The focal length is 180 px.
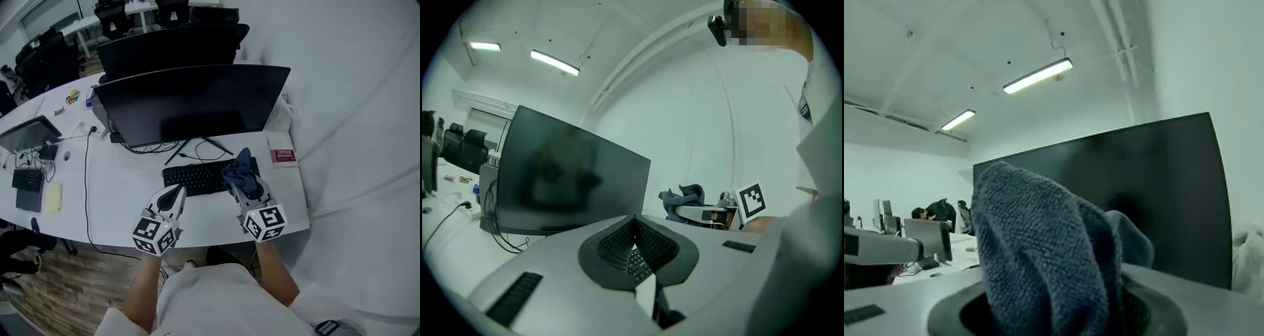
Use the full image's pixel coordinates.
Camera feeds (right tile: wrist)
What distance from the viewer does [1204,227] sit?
0.244m

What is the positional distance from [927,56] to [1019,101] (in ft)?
7.259

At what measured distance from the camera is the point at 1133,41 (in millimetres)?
2211

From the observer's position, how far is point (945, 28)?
6.343 ft

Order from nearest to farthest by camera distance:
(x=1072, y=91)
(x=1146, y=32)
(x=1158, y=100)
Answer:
(x=1146, y=32) < (x=1158, y=100) < (x=1072, y=91)

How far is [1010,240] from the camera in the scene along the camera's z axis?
0.063 metres

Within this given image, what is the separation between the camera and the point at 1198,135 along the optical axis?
0.266m

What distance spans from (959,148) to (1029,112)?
9.409 ft

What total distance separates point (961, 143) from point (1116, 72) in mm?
5010

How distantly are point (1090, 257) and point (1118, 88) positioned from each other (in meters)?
3.569

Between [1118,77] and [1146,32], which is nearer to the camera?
[1146,32]

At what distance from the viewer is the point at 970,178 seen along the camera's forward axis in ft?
17.703

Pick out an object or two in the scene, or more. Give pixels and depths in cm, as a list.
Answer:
- bunched dark blue cloth (1046, 267): 6.0 cm

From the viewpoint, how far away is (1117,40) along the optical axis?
1937 millimetres

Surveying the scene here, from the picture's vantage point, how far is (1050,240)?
62 mm

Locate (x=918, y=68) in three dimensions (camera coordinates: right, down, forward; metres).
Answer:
(-2.443, -1.786, 2.514)

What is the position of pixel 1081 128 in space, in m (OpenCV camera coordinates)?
(0.563, -0.779, 3.474)

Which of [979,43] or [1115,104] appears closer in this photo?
[979,43]
